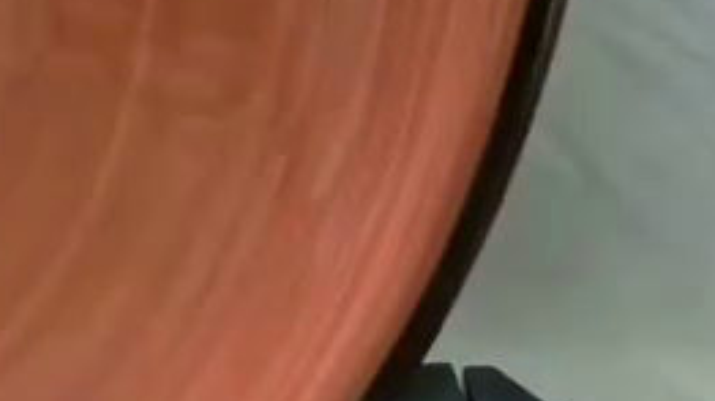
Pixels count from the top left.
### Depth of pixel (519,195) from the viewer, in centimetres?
Depth: 11.5 cm.

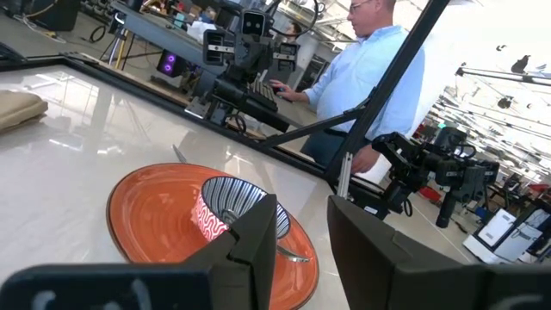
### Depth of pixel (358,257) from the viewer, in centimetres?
Depth: 7.6 cm.

